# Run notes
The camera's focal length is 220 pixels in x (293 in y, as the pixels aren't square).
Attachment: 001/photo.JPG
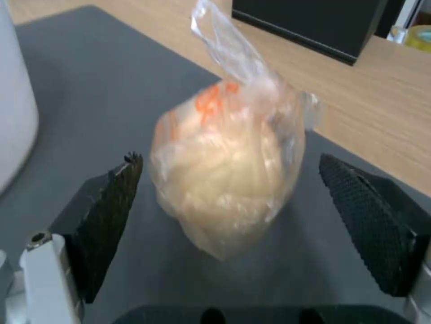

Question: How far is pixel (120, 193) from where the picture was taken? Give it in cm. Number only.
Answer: 10.0

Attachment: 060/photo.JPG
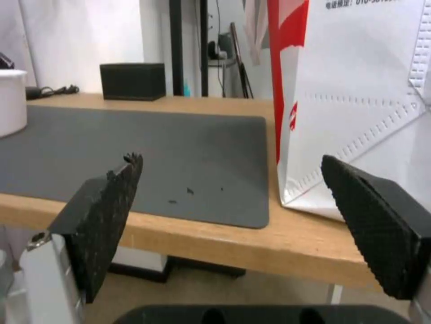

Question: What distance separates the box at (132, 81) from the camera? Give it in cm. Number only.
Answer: 77.8

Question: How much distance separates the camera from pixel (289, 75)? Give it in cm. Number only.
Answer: 23.5

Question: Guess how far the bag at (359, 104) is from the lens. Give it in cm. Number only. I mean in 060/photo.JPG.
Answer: 19.9

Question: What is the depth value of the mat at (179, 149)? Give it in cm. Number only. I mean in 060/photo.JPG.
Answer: 42.4

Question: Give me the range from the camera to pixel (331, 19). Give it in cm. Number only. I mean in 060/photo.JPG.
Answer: 19.6

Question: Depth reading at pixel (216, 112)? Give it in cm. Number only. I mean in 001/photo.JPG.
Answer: 11.6

